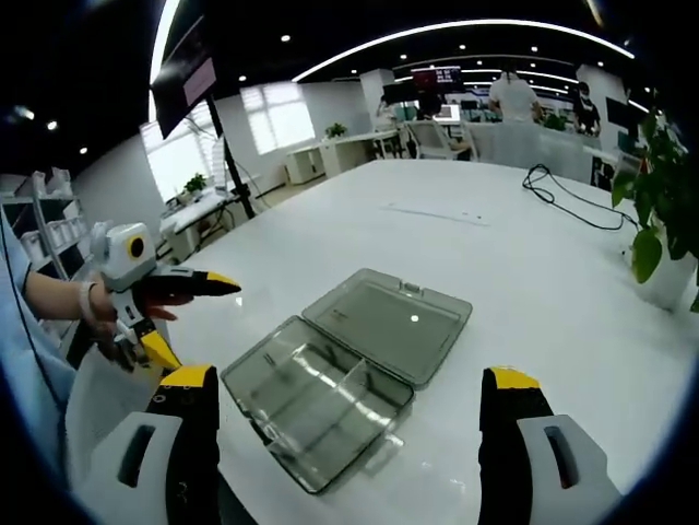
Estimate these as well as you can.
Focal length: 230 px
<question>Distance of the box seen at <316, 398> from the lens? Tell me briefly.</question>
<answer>Roughly 0.209 m.</answer>
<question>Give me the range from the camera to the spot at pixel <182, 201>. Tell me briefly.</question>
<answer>Roughly 2.432 m from the viewpoint.</answer>
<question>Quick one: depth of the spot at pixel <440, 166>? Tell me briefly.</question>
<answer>Estimated at 0.846 m.</answer>
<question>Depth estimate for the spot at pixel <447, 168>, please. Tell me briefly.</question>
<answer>Maybe 0.802 m.</answer>
